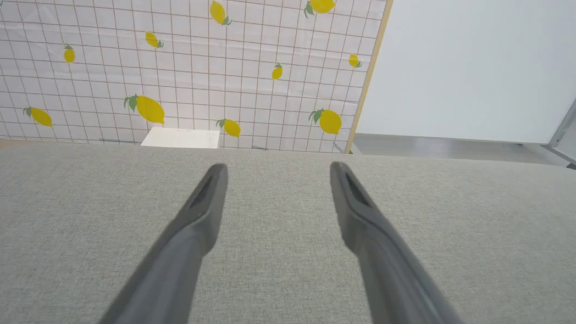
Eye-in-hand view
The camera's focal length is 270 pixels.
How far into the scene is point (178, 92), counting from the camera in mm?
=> Maybe 816 mm.
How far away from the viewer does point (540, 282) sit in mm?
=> The camera is 261 mm from point (540, 282).
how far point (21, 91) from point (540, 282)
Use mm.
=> Best guess: 1198 mm.
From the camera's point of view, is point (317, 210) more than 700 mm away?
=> Nope.
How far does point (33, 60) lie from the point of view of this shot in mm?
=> Point (33, 60) sits about 694 mm away.
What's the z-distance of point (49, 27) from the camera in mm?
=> Roughly 658 mm from the viewpoint.
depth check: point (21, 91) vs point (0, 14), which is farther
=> It would be point (21, 91).
